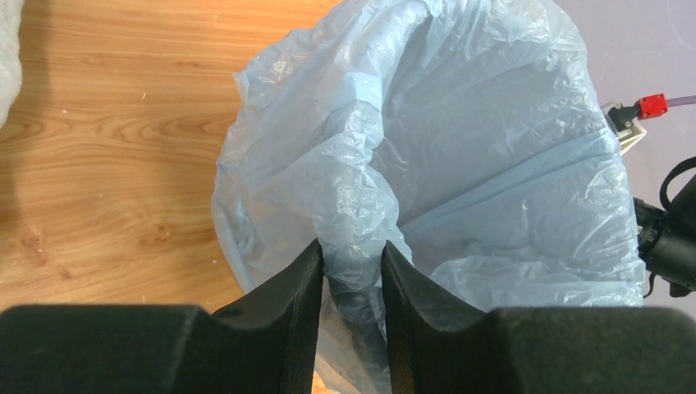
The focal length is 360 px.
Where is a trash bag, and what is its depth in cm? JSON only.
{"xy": [421, 139], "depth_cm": 29.0}
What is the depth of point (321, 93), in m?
0.131
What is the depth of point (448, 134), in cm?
28.3
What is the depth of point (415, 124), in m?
0.275
